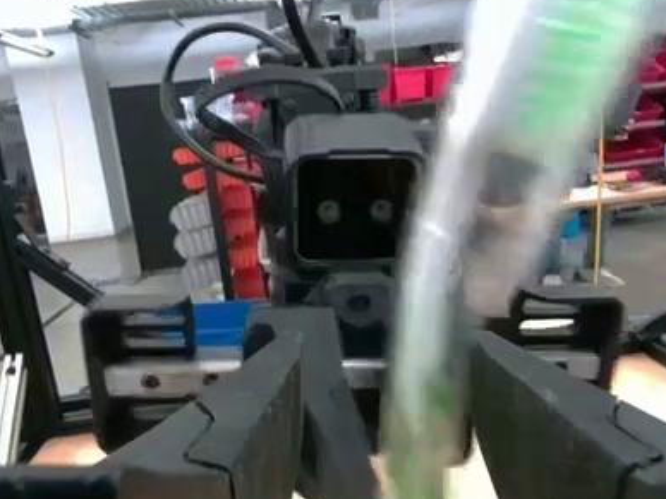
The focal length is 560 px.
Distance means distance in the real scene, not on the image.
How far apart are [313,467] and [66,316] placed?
4.16 meters

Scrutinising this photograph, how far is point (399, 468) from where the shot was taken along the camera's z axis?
0.10 m

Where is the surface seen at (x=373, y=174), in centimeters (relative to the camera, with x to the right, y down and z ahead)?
(1.4, -2.7, 19.7)

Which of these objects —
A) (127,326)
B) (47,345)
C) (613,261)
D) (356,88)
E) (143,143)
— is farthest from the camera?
(143,143)

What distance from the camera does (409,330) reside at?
0.09 metres

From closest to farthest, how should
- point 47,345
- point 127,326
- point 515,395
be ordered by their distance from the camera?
point 515,395 < point 127,326 < point 47,345

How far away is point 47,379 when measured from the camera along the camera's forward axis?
61.6 cm

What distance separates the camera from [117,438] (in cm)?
19.0

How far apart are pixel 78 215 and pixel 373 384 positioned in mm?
5470

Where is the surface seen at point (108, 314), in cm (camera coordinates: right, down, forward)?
(-7.4, 2.2, 18.1)

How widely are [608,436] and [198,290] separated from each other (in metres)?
2.77

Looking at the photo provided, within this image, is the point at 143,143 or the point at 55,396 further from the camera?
the point at 143,143

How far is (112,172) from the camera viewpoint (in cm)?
507.6

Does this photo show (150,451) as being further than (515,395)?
No

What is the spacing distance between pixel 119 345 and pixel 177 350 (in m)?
0.02

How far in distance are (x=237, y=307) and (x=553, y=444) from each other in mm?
2381

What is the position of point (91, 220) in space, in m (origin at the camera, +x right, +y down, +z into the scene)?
(-2.243, -0.269, 5.126)

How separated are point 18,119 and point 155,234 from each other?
5.830ft

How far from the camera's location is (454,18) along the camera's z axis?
498.3cm

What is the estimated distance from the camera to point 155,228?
14.821 ft

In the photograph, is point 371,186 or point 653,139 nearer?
point 371,186

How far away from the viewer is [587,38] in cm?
7.0

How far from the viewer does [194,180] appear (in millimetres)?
2634
